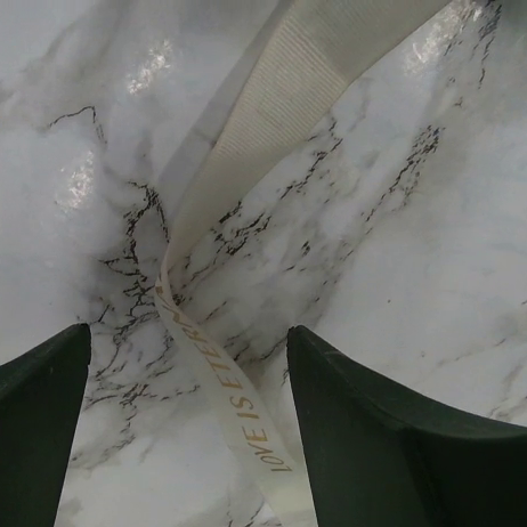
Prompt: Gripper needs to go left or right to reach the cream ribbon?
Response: right

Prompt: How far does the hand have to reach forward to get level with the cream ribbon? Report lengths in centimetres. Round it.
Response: 4

